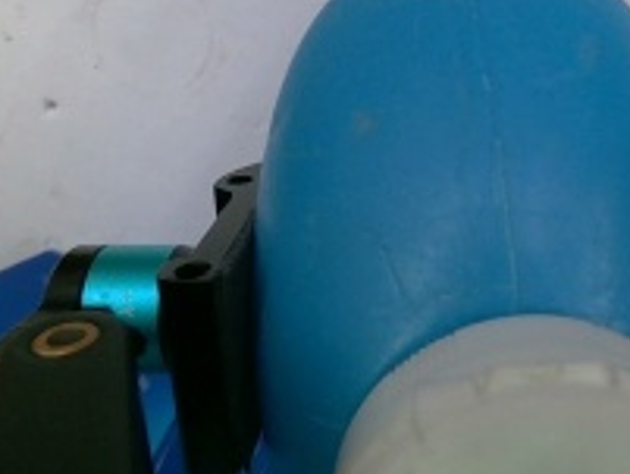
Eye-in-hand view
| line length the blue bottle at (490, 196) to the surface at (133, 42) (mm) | 247 |
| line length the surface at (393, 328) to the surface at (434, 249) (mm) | 10 |
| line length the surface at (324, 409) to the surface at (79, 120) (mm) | 254 |
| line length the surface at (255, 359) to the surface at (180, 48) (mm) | 224 |
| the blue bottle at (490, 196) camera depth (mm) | 75 |
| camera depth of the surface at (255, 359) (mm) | 91 |
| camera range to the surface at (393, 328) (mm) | 74 |
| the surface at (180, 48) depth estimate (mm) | 288 |
